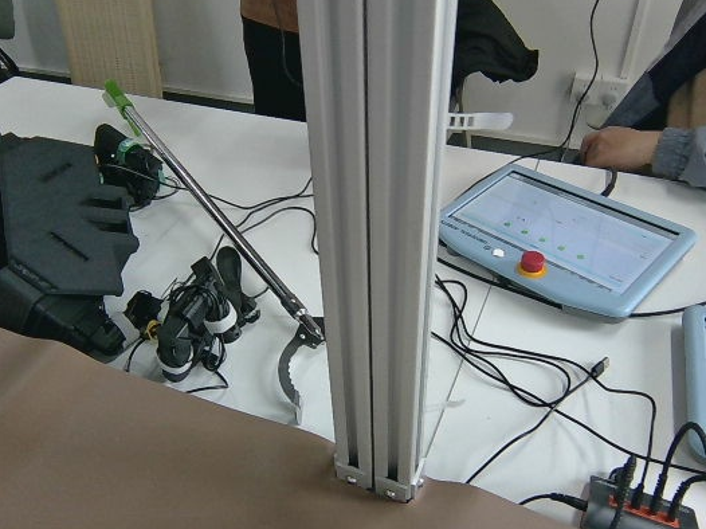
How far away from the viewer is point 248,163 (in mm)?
1084

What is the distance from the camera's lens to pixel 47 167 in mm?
772

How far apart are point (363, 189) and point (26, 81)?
1.359 m

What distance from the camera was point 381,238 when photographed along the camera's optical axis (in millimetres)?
323

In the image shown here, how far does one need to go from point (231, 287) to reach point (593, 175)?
2.015 feet

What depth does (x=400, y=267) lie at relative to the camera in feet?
1.091

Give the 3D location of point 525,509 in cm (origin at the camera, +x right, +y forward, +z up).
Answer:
(13.1, 47.0, -18.7)

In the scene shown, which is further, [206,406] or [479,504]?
[206,406]

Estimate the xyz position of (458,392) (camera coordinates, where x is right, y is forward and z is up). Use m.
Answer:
(0.117, 0.689, -0.143)

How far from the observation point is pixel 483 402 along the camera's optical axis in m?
0.678

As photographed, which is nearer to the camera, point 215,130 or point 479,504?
point 479,504

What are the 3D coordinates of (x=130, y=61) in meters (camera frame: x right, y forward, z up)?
(-0.868, 2.431, 0.794)

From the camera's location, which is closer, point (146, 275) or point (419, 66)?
point (419, 66)

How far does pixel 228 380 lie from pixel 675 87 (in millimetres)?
952

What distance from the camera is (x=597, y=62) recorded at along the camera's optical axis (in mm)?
2123

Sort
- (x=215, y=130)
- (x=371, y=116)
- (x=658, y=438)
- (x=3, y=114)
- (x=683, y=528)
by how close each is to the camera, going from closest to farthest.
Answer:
1. (x=371, y=116)
2. (x=683, y=528)
3. (x=658, y=438)
4. (x=215, y=130)
5. (x=3, y=114)

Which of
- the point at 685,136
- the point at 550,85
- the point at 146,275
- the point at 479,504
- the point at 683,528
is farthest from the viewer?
the point at 550,85

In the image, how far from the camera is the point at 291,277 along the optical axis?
848mm

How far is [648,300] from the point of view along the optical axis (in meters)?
0.786

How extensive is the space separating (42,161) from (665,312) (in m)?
0.795

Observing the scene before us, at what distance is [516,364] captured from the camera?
0.719 m

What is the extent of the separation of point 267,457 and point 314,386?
18.7cm

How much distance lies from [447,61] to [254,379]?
515mm
